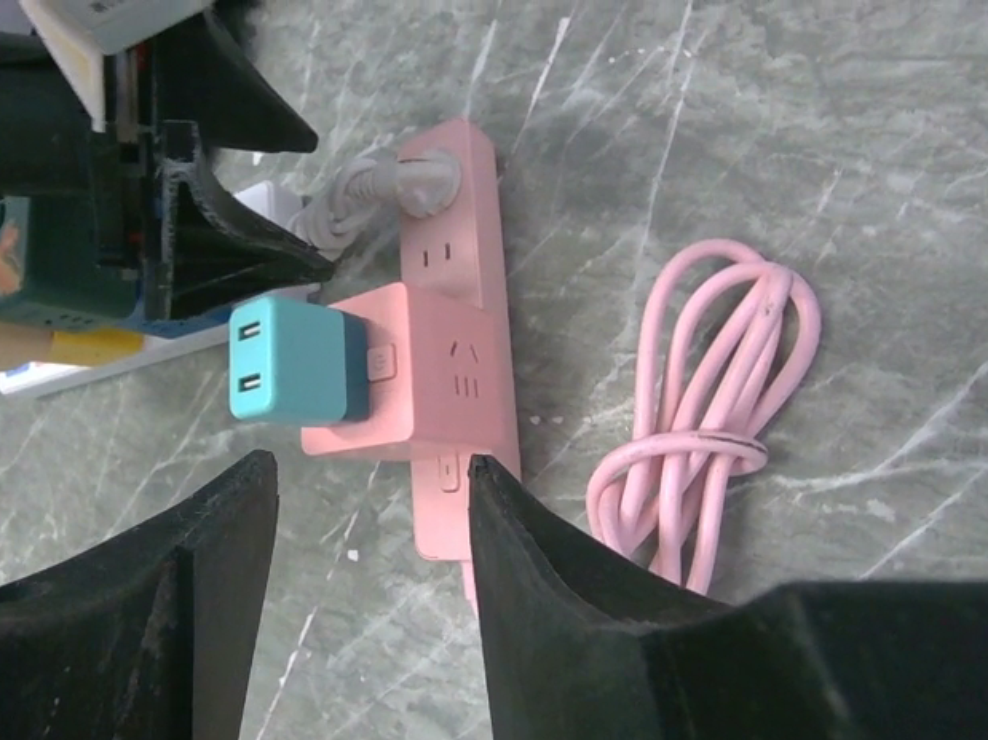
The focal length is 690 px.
Q: If this photo were flipped vertically, which side would the plug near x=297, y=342 be on, right or left?
A: Left.
Q: If the camera rolled a full turn around its lens axis, which side of the image would the plug be on, left or right?
A: Left.
